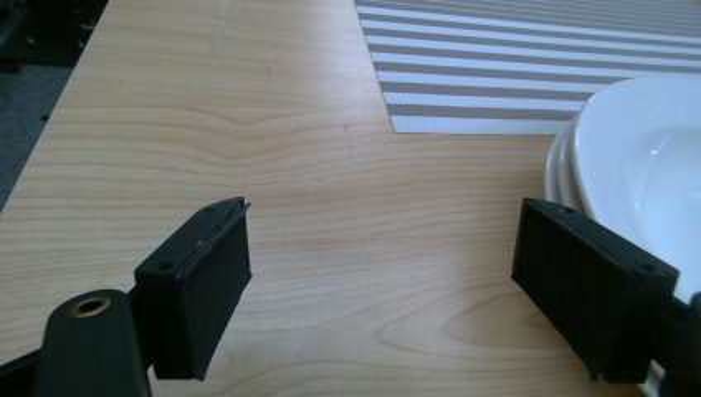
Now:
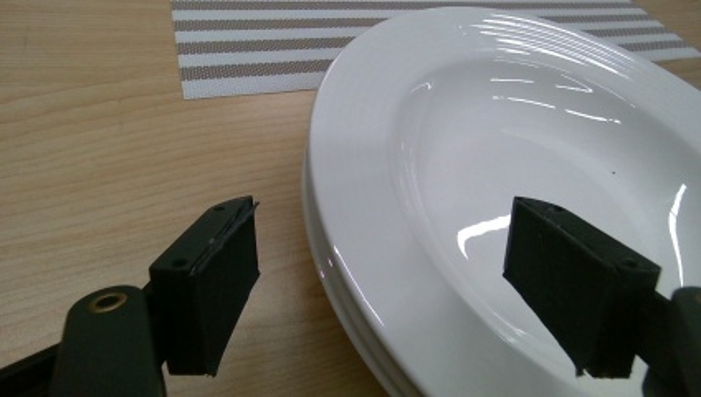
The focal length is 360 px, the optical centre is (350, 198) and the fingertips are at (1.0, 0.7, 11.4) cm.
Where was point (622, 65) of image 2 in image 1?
out of view
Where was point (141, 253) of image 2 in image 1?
[384, 264]
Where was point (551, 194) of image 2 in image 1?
out of view
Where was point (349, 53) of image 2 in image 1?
[593, 105]
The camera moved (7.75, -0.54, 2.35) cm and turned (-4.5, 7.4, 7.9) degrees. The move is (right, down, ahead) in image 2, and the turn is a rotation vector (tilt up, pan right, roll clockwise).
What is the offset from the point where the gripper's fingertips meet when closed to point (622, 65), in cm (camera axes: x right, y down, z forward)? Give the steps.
Match in image 1: out of view, so can't triangulate
Depth ≈ 18.5 cm
Right of the camera = (x - centre x) * depth / focal length = (622 - 350) * 18.5 / 360 = 14.0 cm
Down from the camera = (y - centre y) * depth / focal length = (65 - 198) * 18.5 / 360 = -6.8 cm
From the fingertips = (right, down, depth) - fingertips = (14.0, -6.8, 18.5) - (1.0, 0.7, 11.4) = (13.0, -7.5, 7.1) cm
If I closed now, would that point be between the fingertips? no
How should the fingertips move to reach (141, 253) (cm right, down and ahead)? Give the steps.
Match in image 1: (384, 264)
Lens distortion: small
Without the rotation = (384, 264) rotated by (4.5, -7.4, -7.9) degrees = (344, 233)
Disparity in x = 344 - 141 = 203 px
Pixels from centre = 344 - 350 = -6 px
Depth = (focal length * move right - pixels from centre * move ahead) / disparity = (360 * 7.75 - (-6) * 2.35) / 203 = (2790 - (-14.1)) / 203 = 2804.1 / 203 = 13.8 cm
Right of the camera = (x - centre x) * depth / focal length = (141 - 350) * 13.8 / 360 = -8.0 cm
Down from the camera = (y - centre y) * depth / focal length = (253 - 198) * 13.8 / 360 = 2.1 cm
From the fingertips = (right, down, depth) - fingertips = (-8.0, 2.1, 13.8) - (1.0, 0.7, 11.4) = (-9.0, 1.4, 2.4) cm
If I closed now, would that point be between the fingertips? no
